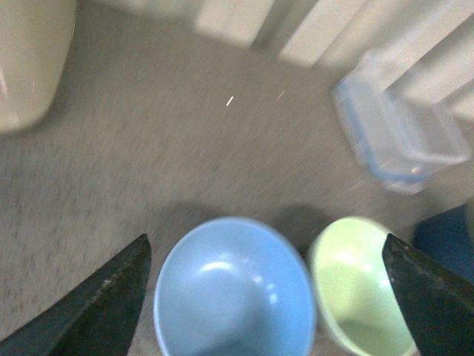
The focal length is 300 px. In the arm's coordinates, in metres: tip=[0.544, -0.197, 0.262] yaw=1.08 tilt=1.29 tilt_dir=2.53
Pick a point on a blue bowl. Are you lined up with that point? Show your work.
Blue bowl: pixel (234, 292)
Where the gripper would land if it went straight down: (162, 350)
Error right in the picture ≈ 0.071 m
Error up in the picture ≈ 0.069 m
Picture right, in the arm's axes = (cos(yaw), sin(yaw)) = (cos(1.08), sin(1.08)) = (0.471, 0.882)
Picture up, in the arm's axes = (-sin(yaw), cos(yaw)) = (-0.882, 0.471)
Move = error right × picture right + error up × picture up = 0.071 × (0.471, 0.882) + 0.069 × (-0.882, 0.471) = (-0.027, 0.095) m
Target = tip + move = (0.544, -0.197) + (-0.027, 0.095) = (0.517, -0.102) m
Distance to move = √((-0.027)² + 0.095²) = 0.099 m
Lined up (within 0.02 m)? 0.099 ≥ 0.02, so no
